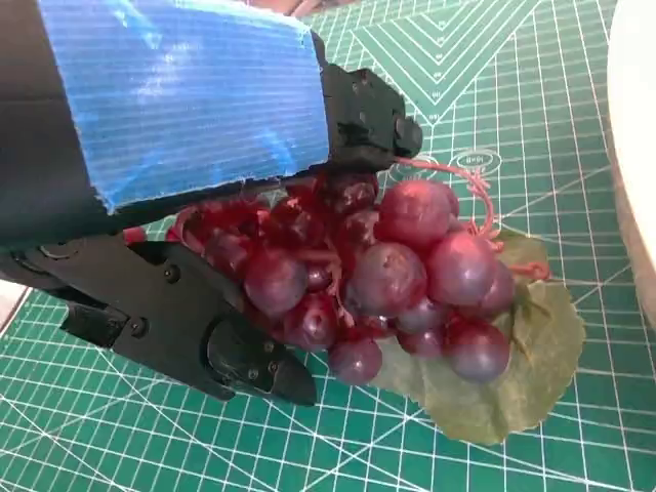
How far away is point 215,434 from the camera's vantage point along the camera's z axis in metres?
0.146

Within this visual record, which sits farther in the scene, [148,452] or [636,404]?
[148,452]

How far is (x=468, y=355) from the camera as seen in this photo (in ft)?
0.346

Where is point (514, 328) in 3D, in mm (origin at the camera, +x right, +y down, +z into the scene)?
(55, 23, 117)

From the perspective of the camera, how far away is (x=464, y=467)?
0.114m

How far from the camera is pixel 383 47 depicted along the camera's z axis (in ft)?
0.841

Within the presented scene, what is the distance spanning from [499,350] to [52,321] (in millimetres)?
222

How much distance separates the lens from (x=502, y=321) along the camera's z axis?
118 mm

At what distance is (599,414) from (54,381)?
8.63 inches

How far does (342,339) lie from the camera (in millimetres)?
113

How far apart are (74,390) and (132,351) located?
136 millimetres

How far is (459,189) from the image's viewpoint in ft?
0.559

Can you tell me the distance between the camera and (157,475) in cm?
14.5

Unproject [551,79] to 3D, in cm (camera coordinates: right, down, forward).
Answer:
(10.8, -8.1, 19.1)

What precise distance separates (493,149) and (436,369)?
0.346 feet

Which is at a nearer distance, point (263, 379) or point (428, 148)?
point (263, 379)
